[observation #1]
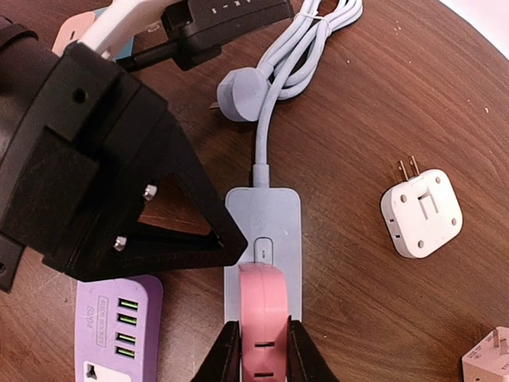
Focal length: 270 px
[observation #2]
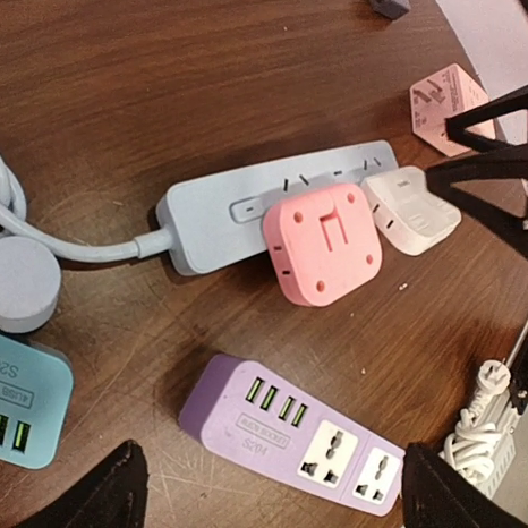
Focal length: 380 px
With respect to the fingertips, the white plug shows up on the right side of the frame.
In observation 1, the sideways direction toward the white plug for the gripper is right.
